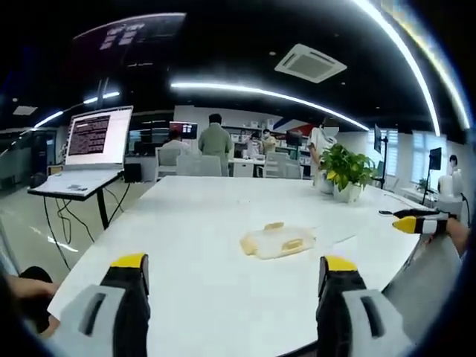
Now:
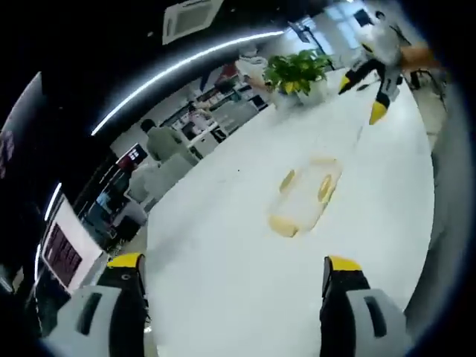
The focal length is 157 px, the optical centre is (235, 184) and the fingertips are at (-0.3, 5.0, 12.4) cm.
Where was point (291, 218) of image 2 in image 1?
[257, 246]
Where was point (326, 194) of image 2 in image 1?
[292, 249]
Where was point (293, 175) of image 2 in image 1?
[281, 226]
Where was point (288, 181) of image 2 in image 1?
[274, 226]
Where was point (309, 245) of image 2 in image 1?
[255, 267]
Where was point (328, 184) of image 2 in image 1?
[297, 244]
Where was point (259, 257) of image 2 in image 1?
[218, 251]
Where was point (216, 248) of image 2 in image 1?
[194, 229]
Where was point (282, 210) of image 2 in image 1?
[256, 238]
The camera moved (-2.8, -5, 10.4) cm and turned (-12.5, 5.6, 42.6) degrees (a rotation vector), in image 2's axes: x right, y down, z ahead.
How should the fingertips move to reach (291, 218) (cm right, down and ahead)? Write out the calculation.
In image 1: (257, 246)
Lens distortion: small
With the camera's turn undone = (257, 246) rotated by (12.5, -5.6, -42.6) degrees = (264, 188)
Parallax in y = 188 - 218 = -30 px
Pixels from centre = 188 - 184 = 4 px
Depth = (focal length × move down - pixels from centre × move ahead) / parallax = (157 × (-5) - 4 × 10.4) / (-30) = (-785 - 41.6) / (-30) = -826.6 / (-30) = 27.6 cm
Right of the camera ≈ 10.5 cm
Down from the camera ≈ 6.4 cm
From the fingertips = (right, down, depth) - fingertips = (10.5, 6.4, 27.6) - (-0.3, 5.0, 12.4) = (10.8, 1.4, 15.2) cm
Would the fingertips close on that exact spot? no
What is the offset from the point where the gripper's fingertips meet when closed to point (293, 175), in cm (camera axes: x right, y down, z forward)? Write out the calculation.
In image 1: (281, 226)
Lens distortion: small
With the camera's turn undone = (281, 226) rotated by (12.5, -5.6, -42.6) degrees = (269, 158)
Parallax in x = 269 - 293 = -24 px
Pixels from centre = 269 - 235 = 34 px
Depth = (focal length × move right - pixels from centre × move ahead) / parallax = (157 × (-2.8) - 34 × 10.4) / (-24) = (-439.6 - 353.6) / (-24) = -793.2 / (-24) = 33.1 cm
Right of the camera ≈ 12.8 cm
Down from the camera ≈ -1.9 cm
From the fingertips = (right, down, depth) - fingertips = (12.8, -1.9, 33.1) - (-0.3, 5.0, 12.4) = (13.1, -6.9, 20.7) cm
Would the fingertips close on that exact spot? no
